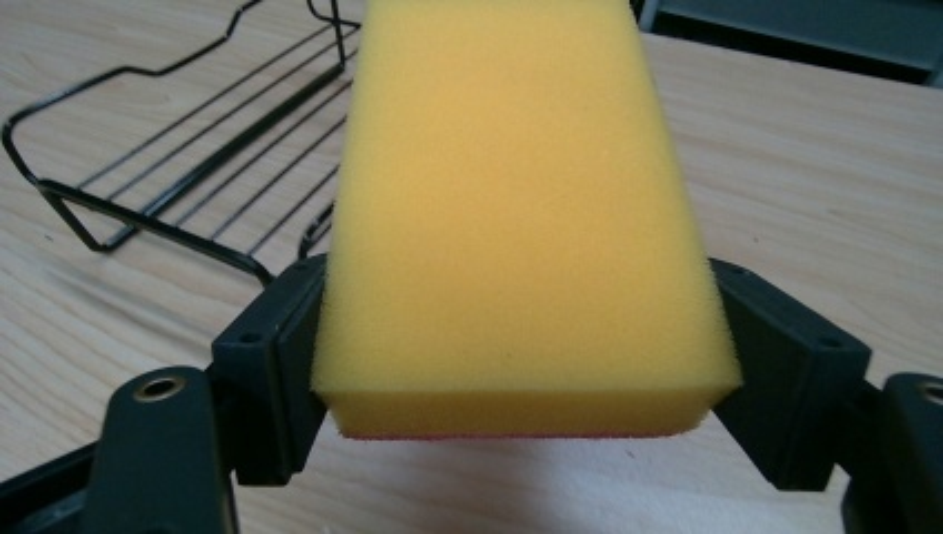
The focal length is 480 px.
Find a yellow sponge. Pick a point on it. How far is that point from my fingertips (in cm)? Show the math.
Where the fingertips would meet: at (508, 303), depth ≈ 11.2 cm
Yellow sponge: at (521, 317), depth ≈ 7.3 cm
Forward = object depth - fingertip depth = 7.3 - 11.2 = -3.9 cm
Right of the fingertips ≈ -0.1 cm
Down from the fingertips ≈ -0.1 cm
Distance = √(forward² + right² + down²) = √((-3.9)² + (-0.1)² + (-0.1)²) = 3.9 cm
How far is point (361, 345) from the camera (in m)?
0.071
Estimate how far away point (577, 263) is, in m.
0.077
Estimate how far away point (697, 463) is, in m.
0.162
